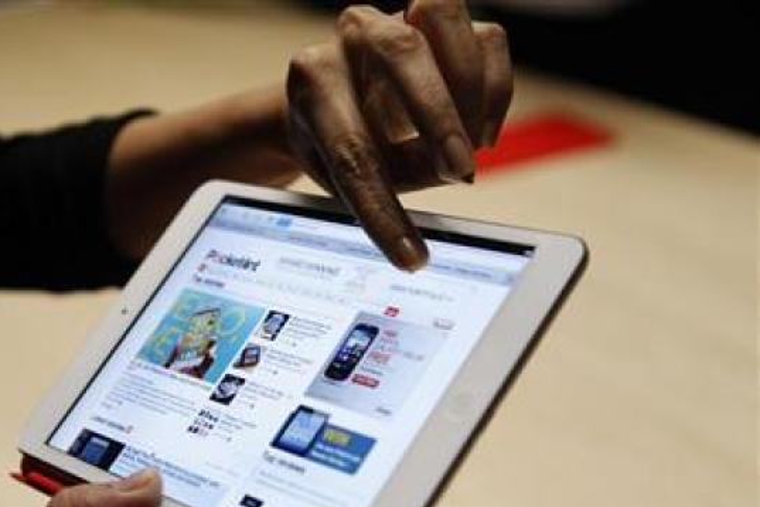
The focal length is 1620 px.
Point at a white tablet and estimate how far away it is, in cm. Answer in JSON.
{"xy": [300, 377], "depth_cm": 57.2}
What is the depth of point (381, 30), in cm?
58.9
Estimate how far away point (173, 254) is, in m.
0.649
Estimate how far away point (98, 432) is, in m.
0.606
